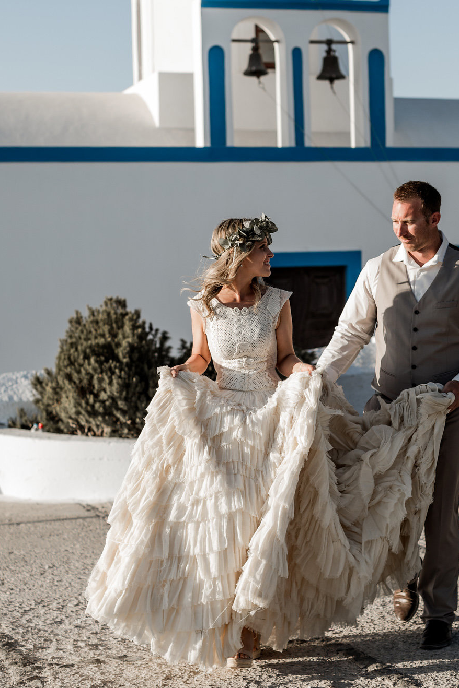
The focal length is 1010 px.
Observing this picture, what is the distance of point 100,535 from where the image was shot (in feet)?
20.8

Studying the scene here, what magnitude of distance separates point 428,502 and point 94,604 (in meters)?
1.36

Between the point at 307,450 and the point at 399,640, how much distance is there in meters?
1.06

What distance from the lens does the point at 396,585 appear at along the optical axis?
13.9ft

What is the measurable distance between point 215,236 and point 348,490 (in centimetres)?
116

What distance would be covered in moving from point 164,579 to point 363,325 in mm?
1454

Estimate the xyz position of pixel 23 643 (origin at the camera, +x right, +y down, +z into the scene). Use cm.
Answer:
(-87, 126, 436)

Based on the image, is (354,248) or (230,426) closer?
(230,426)

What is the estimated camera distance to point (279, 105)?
10.5 meters

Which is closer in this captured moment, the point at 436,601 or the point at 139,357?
the point at 436,601

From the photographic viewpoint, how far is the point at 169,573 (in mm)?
3775

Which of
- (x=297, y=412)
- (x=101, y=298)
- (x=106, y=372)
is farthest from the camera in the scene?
(x=101, y=298)

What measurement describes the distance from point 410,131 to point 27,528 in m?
7.18

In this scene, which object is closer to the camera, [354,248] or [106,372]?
[106,372]

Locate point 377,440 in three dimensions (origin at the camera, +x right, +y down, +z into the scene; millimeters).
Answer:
(597, 391, 4094)

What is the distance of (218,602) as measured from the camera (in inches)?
146

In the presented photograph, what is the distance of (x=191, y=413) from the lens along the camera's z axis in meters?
3.93

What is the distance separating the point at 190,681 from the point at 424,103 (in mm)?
10030

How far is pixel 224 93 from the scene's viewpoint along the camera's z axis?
33.9 ft

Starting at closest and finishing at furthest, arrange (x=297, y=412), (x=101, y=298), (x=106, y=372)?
(x=297, y=412), (x=106, y=372), (x=101, y=298)

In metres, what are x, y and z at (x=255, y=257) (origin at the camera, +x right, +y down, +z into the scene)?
(0.11, -0.35, 4.13)

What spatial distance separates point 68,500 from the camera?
24.8 feet

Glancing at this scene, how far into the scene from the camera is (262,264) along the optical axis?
4.15 m
